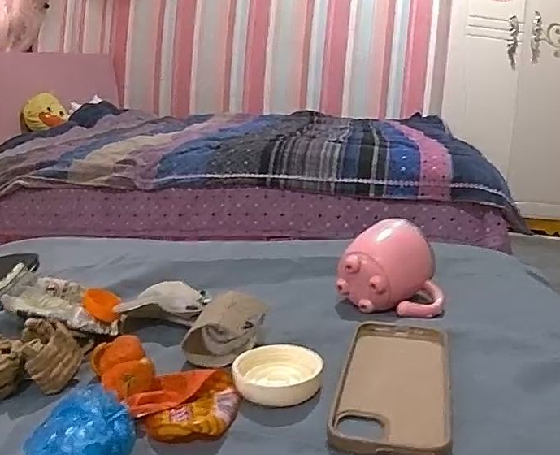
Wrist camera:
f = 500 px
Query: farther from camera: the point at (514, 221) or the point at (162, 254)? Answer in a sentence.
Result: Checking the point at (514, 221) against the point at (162, 254), the farther from the camera turns out to be the point at (514, 221).
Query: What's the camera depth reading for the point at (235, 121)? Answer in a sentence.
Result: The point at (235, 121) has a depth from the camera of 2.49 metres.
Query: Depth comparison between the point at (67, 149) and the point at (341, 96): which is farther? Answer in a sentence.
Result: In this photo, of the point at (67, 149) and the point at (341, 96), the more distant one is the point at (341, 96).
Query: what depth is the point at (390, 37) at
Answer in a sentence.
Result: The picture puts the point at (390, 37) at a depth of 3.08 metres.
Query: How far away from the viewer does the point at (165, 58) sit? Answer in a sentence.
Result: From where the picture was taken, the point at (165, 58) is about 3.37 metres away.
